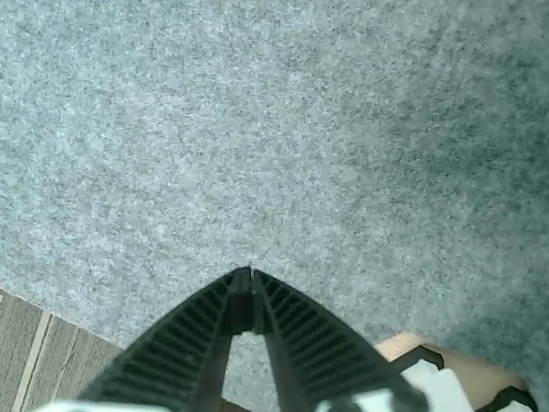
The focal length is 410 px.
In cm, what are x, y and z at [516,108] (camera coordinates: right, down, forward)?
(11.9, -4.8, 20.5)

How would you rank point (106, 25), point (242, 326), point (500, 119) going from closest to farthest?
point (242, 326), point (500, 119), point (106, 25)

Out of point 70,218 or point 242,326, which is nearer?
point 242,326

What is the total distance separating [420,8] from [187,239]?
0.17 metres

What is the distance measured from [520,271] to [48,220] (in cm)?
27.3

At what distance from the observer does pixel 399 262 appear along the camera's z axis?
0.23 meters

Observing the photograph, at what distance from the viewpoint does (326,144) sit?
0.728 ft

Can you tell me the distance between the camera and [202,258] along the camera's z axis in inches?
9.70

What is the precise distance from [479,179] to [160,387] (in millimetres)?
190

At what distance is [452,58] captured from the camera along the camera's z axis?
205 millimetres

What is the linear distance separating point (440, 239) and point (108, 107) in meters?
0.20

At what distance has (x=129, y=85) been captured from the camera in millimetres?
234

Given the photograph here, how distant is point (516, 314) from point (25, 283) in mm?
293

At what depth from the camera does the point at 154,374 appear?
86 mm

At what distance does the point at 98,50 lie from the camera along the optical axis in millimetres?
233

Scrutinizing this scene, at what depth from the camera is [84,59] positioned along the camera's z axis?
23.5 centimetres

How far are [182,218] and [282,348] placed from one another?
161mm

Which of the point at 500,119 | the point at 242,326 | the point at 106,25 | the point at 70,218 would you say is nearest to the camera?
the point at 242,326

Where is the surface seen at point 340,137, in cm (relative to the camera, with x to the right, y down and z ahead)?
(3.5, -3.6, 22.0)

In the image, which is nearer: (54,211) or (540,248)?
(540,248)

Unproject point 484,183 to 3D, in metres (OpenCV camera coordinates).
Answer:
(0.107, -0.012, 0.213)

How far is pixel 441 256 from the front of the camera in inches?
8.78
